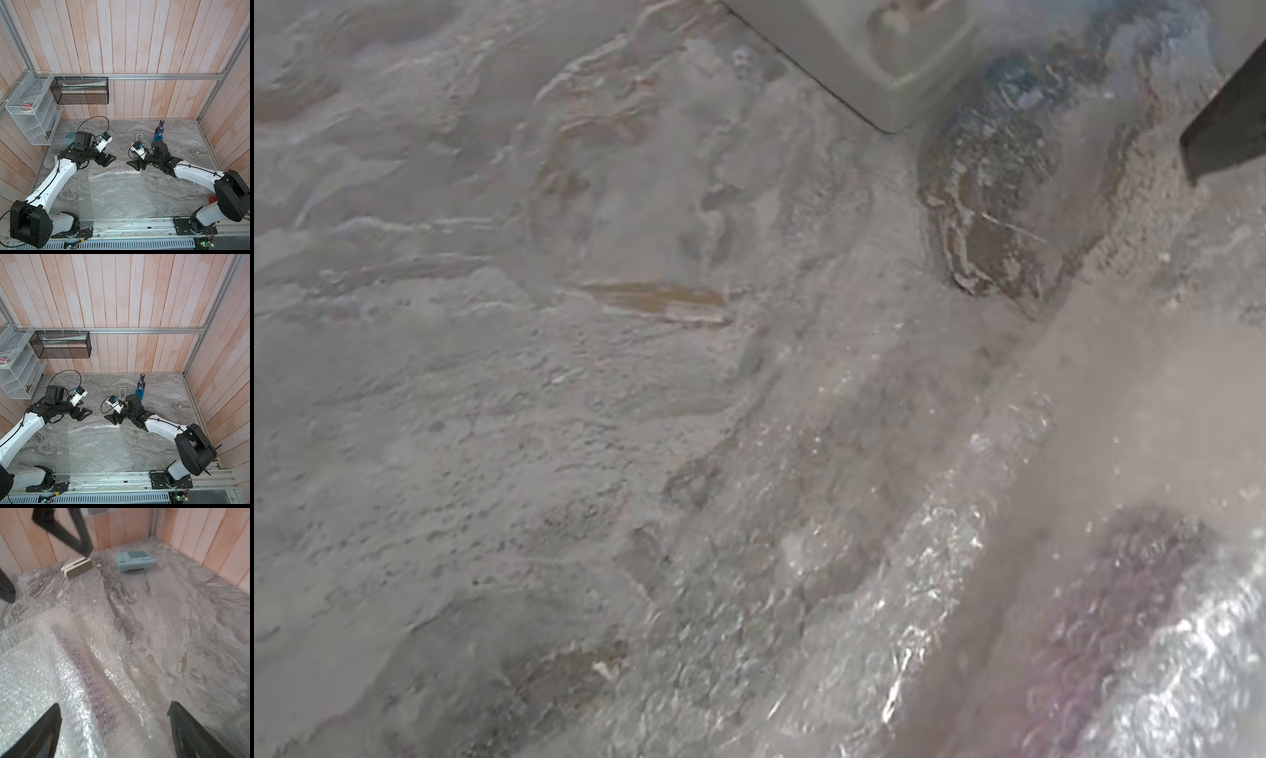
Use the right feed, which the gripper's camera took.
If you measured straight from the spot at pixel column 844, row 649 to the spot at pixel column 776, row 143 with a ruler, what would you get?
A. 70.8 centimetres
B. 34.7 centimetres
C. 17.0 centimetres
C
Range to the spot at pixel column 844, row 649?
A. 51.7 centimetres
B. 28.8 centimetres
B
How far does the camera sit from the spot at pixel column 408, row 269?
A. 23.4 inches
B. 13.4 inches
B
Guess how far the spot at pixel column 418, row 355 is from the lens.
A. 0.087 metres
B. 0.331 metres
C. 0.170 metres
B
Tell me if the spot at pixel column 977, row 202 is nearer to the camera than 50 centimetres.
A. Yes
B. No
A
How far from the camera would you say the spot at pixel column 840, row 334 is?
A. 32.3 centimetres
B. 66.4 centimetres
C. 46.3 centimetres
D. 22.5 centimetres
A
